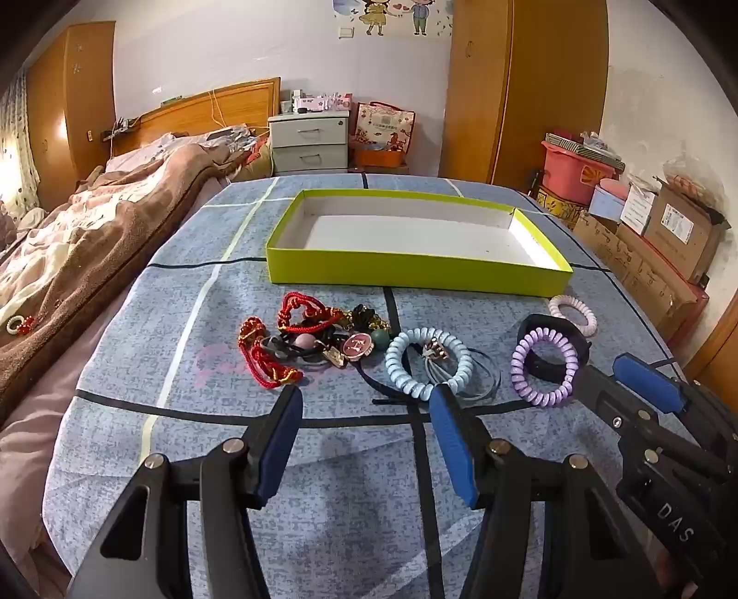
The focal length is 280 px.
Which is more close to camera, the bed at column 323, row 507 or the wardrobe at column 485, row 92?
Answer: The bed.
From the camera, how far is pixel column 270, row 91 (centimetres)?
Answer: 122.7 cm.
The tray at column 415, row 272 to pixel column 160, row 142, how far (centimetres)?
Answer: 201.1 cm.
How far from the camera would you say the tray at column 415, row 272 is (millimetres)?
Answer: 218 mm.
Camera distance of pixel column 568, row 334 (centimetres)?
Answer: 18.4 cm.
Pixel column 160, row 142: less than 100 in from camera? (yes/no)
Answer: Yes.
